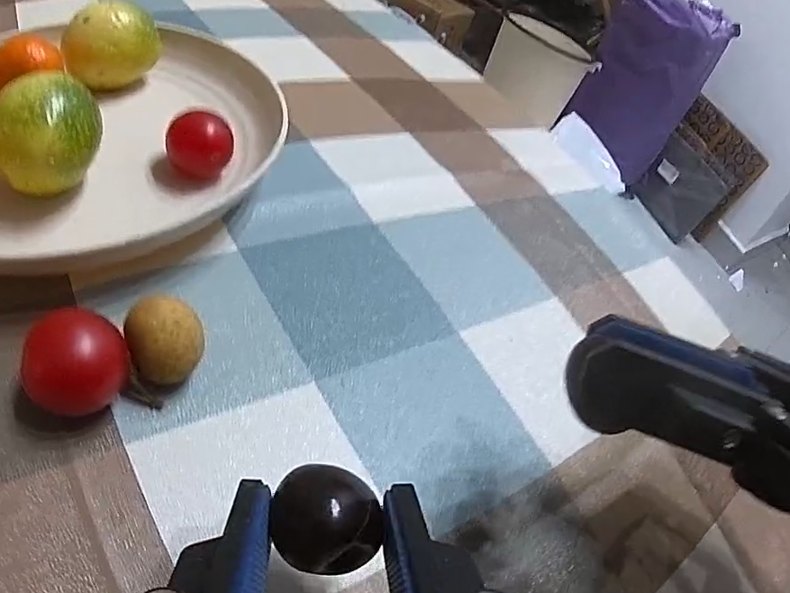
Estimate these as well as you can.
1. Shove the dark plum away from the tan round fruit at (x=163, y=339): does it go left or right in this picture?
right
2. Suppose you tipped the photo onto its side so its top edge faced right. Which of the tan round fruit at (x=163, y=339) or the red tomato at (x=199, y=143) would sit nearer the right edge?
the red tomato
3. If I want to set a napkin beside the dark plum on the side away from the red tomato at (x=199, y=143), which side of the dark plum is that in the image, left or right?
right
4. For a time-of-flight sensor at the lens, would the red tomato at (x=199, y=143) or the dark plum return its echo earlier? Answer the red tomato at (x=199, y=143) or the dark plum.
the dark plum
5. Taking the top-left corner as the origin, which would have the maximum y pixel coordinate, the red tomato at (x=199, y=143) or the dark plum?
the dark plum
